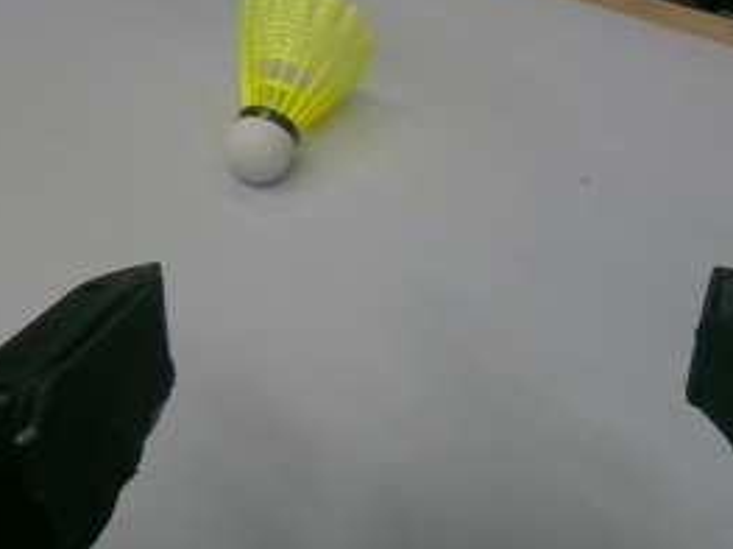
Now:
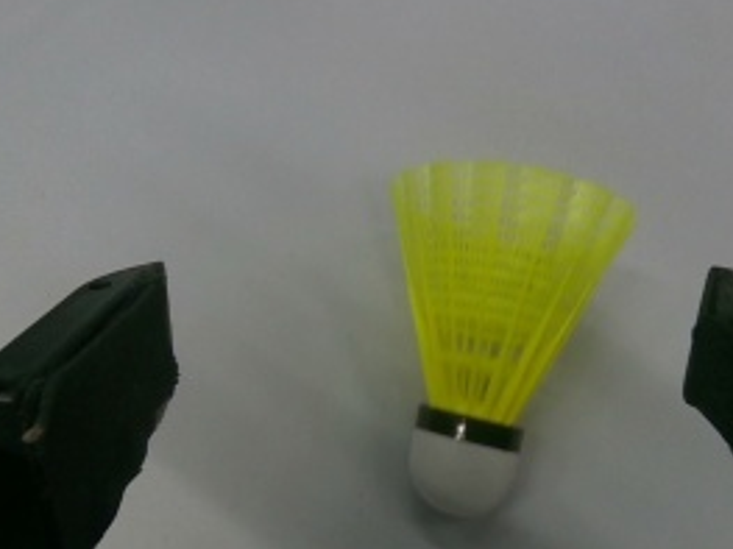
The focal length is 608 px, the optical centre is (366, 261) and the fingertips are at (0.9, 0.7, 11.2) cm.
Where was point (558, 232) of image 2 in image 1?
[335, 26]
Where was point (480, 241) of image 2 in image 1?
[293, 16]
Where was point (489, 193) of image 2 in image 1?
out of view
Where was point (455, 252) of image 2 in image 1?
[278, 22]
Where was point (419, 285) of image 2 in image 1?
[251, 43]
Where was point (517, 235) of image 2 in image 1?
[314, 19]
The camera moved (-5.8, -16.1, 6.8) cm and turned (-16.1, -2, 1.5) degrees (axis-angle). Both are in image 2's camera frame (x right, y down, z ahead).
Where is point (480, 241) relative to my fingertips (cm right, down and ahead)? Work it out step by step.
Same point in image 1: (293, 16)
Lens distortion: small
With the camera's turn undone = (293, 16) rotated by (16.1, 2, -1.5) degrees = (294, -211)
Disparity in y = -211 − 241 = -452 px
Pixels from centre = -211 − 261 = -472 px
Depth = (focal length × move down − pixels from centre × move ahead) / disparity = (608 × (-16.1) − (-472) × 6.8) / (-452) = (-9788.8 − (-3209.6)) / (-452) = -6579.2 / (-452) = 14.6 cm
Right of the camera = (x − centre x) × depth / focal length = (480 − 366) × 14.6 / 608 = 2.7 cm
Down from the camera = (y − centre y) × depth / focal length = (241 − 261) × 14.6 / 608 = -0.5 cm
From the fingertips = (right, down, depth) − fingertips = (2.7, -0.5, 14.6) − (0.9, 0.7, 11.2) = (1.8, -1.2, 3.4) cm
Would closing now pinch that exact spot? no
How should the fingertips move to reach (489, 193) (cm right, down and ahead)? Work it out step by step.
Same point in image 1: out of view, so can't triangulate
Depth by eye ≈ 14.2 cm
Right of the camera = (x − centre x) × depth / focal length = (489 − 366) × 14.2 / 608 = 2.9 cm
Down from the camera = (y − centre y) × depth / focal length = (193 − 261) × 14.2 / 608 = -1.6 cm
From the fingertips = (right, down, depth) − fingertips = (2.9, -1.6, 14.2) − (0.9, 0.7, 11.2) = (2.0, -2.3, 3.0) cm
Would closing now pinch that exact spot? no
